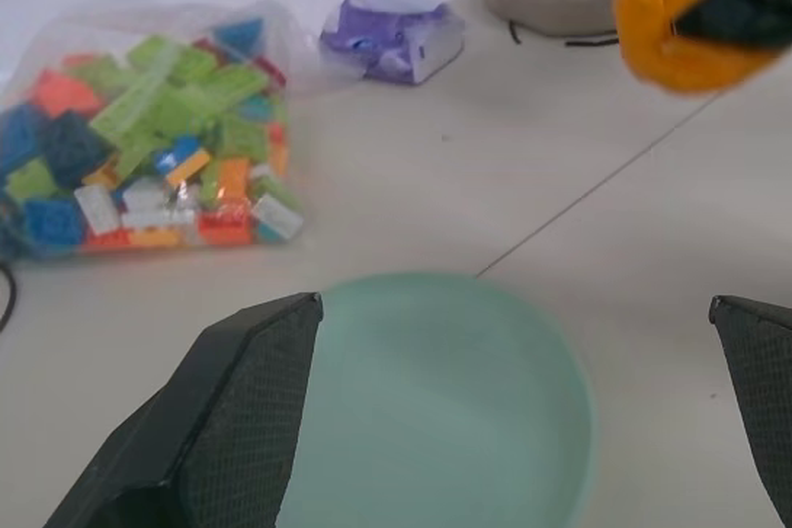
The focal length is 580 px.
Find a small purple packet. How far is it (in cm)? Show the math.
Pixel: (394, 37)
Edges: (330, 16), (453, 57)
Size in the image = √((453 - 330)² + (57 - 16)²) = 130 px
Real size ≈ 13.6 cm
Depth = focal length × real size / size in the image = 580 × 13.6 / 130 = 60.7 cm
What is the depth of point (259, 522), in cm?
7.3
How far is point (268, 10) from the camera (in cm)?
51.0
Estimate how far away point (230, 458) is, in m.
0.07
